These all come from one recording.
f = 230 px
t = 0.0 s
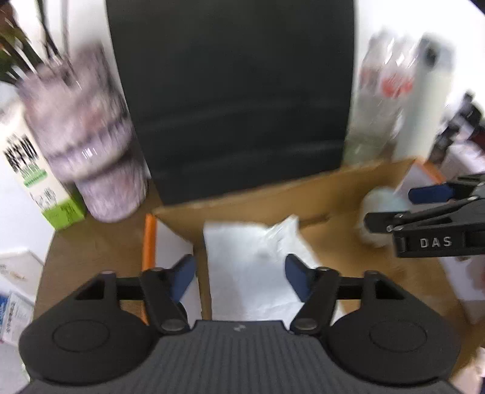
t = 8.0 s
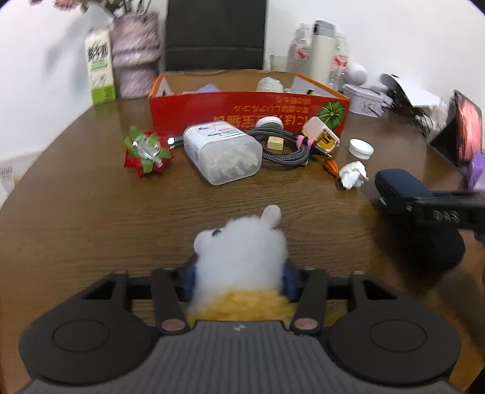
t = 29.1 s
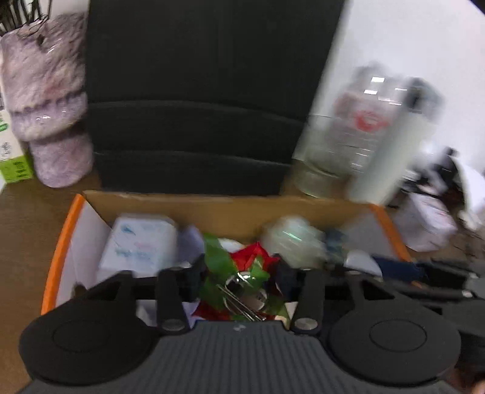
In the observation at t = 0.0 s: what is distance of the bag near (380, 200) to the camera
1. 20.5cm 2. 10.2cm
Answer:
1.
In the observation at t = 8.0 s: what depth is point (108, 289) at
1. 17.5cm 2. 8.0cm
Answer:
2.
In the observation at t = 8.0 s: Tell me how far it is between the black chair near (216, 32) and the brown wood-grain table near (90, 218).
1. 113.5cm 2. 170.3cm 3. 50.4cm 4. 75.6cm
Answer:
3.
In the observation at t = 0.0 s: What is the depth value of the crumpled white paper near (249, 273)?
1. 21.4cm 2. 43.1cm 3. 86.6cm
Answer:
1.
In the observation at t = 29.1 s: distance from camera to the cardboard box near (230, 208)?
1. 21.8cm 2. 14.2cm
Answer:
1.
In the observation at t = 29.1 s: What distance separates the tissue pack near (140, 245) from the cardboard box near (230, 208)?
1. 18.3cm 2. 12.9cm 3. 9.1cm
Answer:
3.
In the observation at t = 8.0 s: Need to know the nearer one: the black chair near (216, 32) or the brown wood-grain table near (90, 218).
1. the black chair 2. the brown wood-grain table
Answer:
2.
